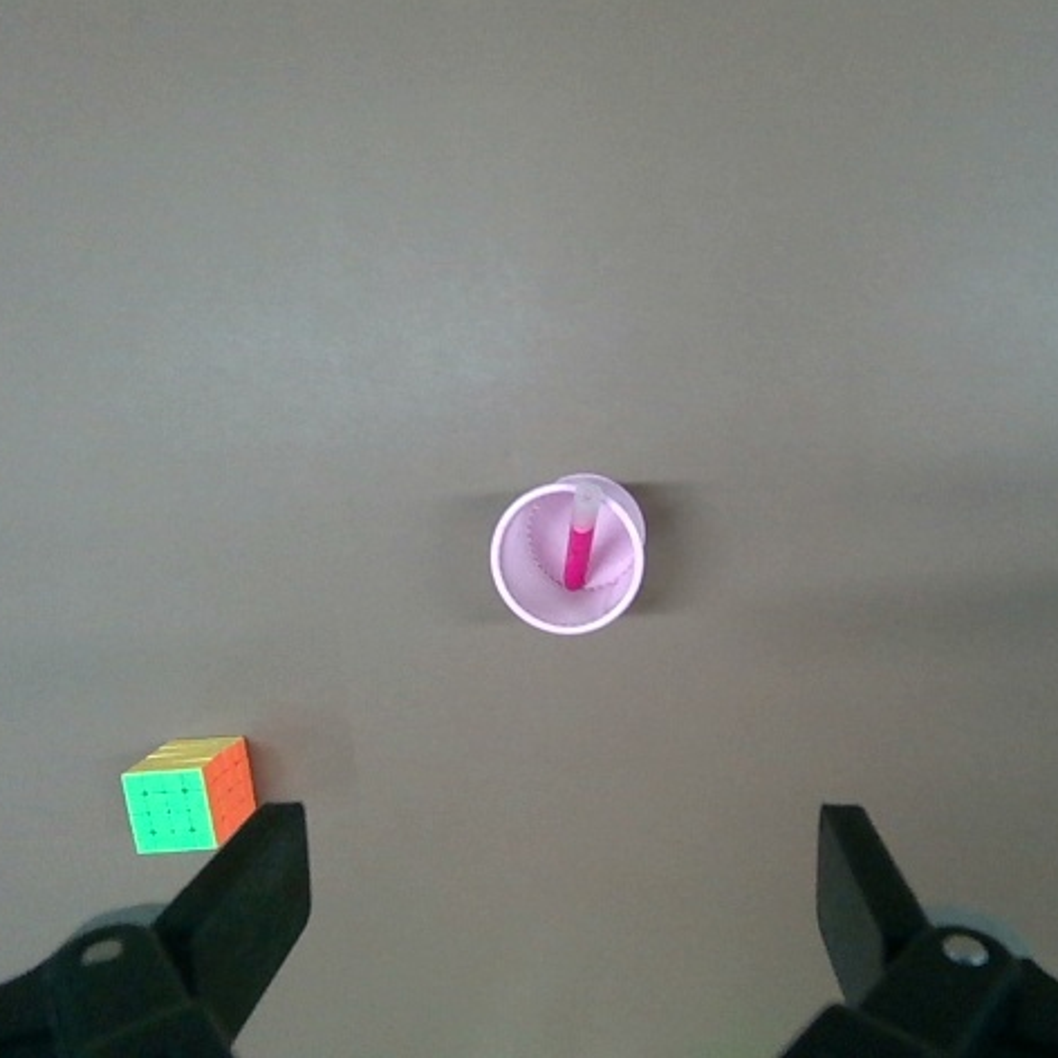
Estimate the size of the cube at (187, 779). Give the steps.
Actual size ≈ 7.8 cm
Edges: (184, 741), (195, 851)
Apparent size = √((195 − 184)² + (851 − 741)²) = 111 px
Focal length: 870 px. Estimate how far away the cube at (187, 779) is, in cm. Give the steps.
Depth = focal length × actual size ÷ apparent size = 870 × 7.8 ÷ 111 = 61.1 cm
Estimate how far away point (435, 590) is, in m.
0.62
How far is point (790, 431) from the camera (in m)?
0.58
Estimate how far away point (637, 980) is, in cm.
65.3
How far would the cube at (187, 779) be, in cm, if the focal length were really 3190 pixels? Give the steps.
Depth = focal length × actual size ÷ apparent size = 3190 × 7.8 ÷ 111 = 224.2 cm
